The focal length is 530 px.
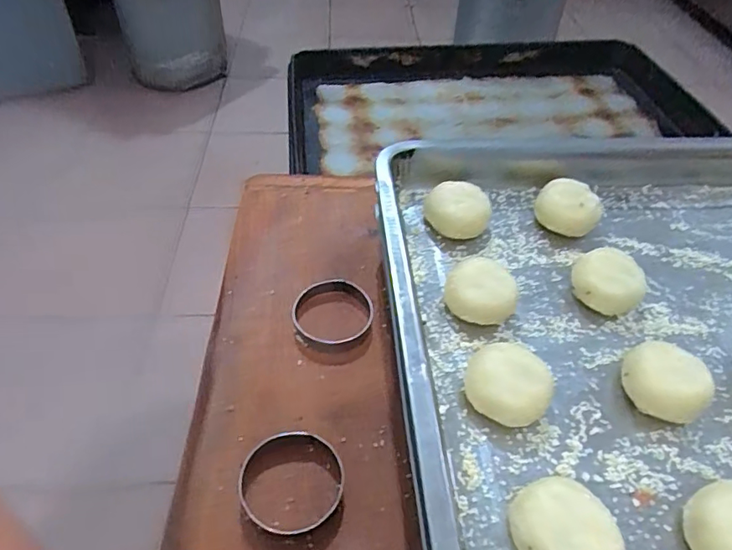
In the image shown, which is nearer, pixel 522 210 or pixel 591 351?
pixel 591 351

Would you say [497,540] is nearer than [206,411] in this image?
Yes

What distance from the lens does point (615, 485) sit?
31.4 centimetres

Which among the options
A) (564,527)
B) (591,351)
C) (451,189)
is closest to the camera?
(564,527)

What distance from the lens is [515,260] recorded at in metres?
0.436

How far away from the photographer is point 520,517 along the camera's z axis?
27.8 centimetres

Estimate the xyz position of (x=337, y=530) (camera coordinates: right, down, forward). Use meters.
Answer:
(-0.018, 0.162, 0.339)

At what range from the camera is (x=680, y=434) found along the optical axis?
338 mm

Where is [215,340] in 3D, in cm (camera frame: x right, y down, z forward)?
(-12.3, 5.4, 43.8)

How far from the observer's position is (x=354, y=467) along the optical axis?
1.216ft

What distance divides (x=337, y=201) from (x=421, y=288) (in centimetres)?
20.6

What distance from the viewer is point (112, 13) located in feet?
6.743

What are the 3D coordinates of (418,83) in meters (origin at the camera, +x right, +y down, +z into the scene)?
(0.095, -0.348, 0.969)

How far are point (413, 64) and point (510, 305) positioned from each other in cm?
69.5

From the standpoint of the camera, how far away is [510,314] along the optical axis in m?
0.385

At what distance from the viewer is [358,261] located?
513 millimetres

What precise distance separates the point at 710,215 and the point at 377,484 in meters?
0.388

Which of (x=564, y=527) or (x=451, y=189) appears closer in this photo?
(x=564, y=527)

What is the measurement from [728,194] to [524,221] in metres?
0.217

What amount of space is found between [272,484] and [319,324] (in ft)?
0.461

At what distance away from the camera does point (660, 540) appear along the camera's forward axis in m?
0.295

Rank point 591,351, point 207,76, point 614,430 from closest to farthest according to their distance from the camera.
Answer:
point 614,430 → point 591,351 → point 207,76

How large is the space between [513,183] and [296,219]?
0.220 m
